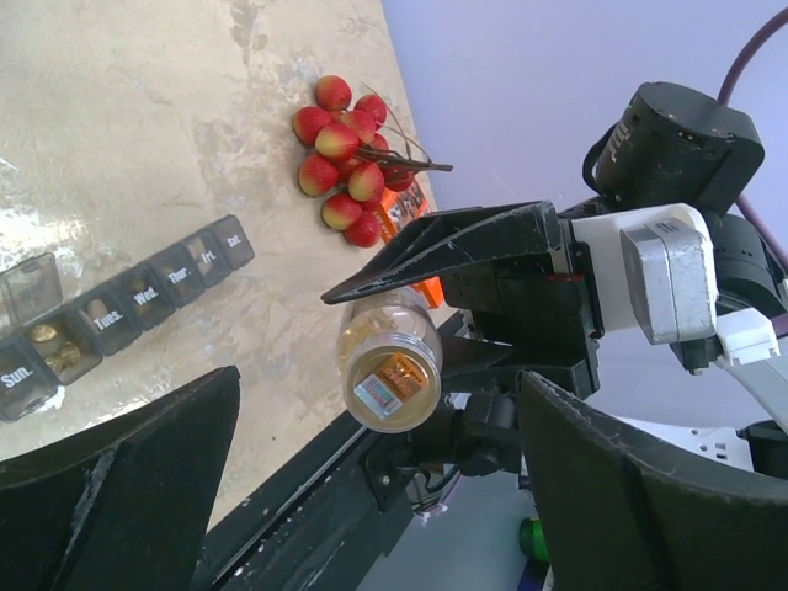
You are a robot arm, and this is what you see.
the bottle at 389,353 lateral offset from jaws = right 0.4 centimeters
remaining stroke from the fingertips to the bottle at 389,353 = 3.0 centimeters
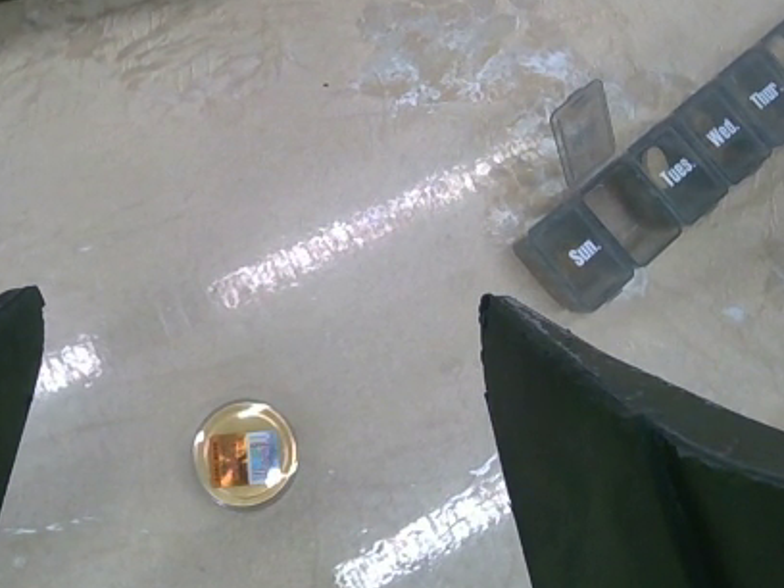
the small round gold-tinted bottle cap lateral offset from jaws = left 1.2 centimeters
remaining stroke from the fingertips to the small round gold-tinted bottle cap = 3.1 centimeters
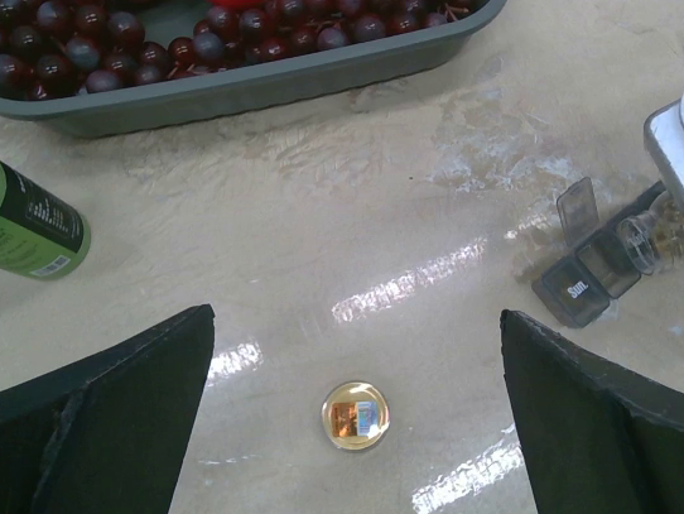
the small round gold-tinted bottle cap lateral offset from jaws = left 0.8 centimeters
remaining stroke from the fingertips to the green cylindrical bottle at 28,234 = 8.8 centimeters
